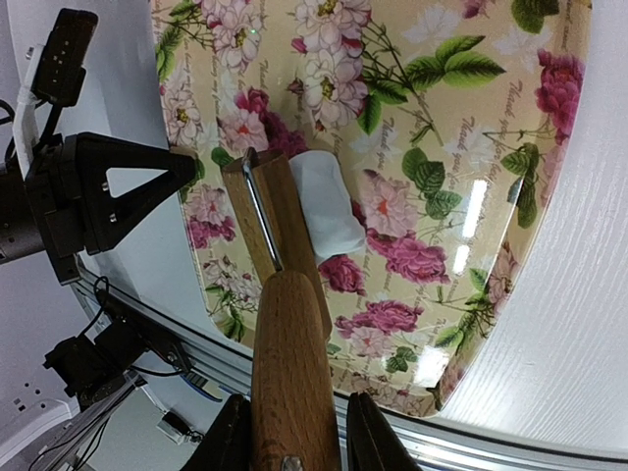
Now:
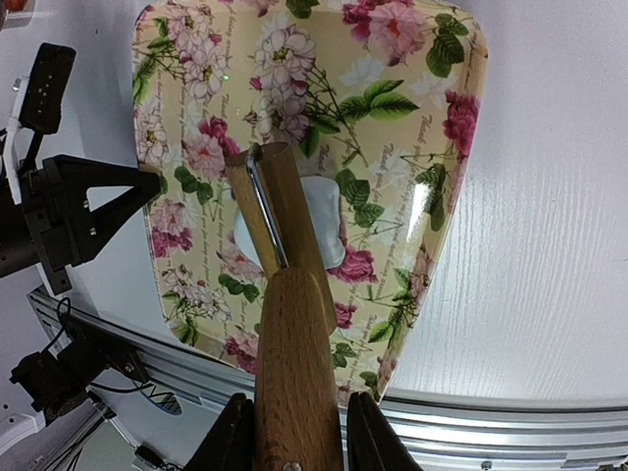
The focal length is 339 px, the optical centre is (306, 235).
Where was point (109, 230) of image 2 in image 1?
moved
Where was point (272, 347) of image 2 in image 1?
on the gripper
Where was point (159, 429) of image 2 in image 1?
[192, 403]
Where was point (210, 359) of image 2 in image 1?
hidden
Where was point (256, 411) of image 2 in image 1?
on the gripper
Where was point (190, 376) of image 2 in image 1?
[237, 374]
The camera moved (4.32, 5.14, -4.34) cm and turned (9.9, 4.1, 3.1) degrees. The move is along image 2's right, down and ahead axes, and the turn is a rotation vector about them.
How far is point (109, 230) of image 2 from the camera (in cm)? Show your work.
Match in image 1: it moved, so can't triangulate
Estimated depth: about 21.2 cm
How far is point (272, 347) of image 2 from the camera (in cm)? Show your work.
Match in image 1: it moves with the camera, so can't triangulate
Estimated depth: about 9.8 cm
